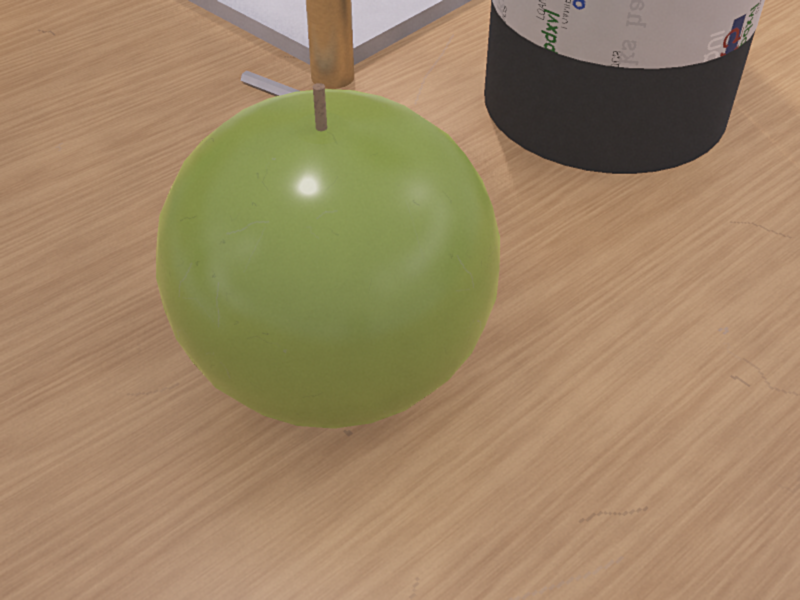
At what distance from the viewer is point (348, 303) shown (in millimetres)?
189

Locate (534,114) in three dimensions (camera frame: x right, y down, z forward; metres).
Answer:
(0.044, -0.061, 0.310)

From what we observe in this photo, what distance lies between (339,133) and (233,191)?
2.6cm

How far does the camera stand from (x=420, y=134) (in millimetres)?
207

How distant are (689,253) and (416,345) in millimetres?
123

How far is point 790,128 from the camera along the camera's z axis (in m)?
0.33

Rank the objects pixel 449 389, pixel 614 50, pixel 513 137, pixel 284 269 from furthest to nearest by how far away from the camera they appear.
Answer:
pixel 513 137 > pixel 614 50 > pixel 449 389 > pixel 284 269

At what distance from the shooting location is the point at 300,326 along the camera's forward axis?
0.19 meters

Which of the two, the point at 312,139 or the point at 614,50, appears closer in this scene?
the point at 312,139

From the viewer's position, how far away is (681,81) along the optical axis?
289 millimetres

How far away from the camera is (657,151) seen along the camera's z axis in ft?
1.01

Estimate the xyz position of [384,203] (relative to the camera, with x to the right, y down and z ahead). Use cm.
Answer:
(-0.3, -2.0, 19.1)

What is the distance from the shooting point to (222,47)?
1.208ft

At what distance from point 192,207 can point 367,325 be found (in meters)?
0.05

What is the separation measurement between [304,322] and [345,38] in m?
0.18

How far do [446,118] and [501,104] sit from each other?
22 millimetres

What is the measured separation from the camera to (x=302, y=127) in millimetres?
200

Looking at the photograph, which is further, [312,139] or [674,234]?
[674,234]

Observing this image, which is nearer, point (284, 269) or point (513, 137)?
point (284, 269)

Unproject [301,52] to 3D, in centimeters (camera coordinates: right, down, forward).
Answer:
(-3.8, -9.5, 35.9)

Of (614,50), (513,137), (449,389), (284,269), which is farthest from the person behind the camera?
(513,137)

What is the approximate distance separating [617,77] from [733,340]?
0.09 meters

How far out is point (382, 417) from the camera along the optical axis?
21.9cm
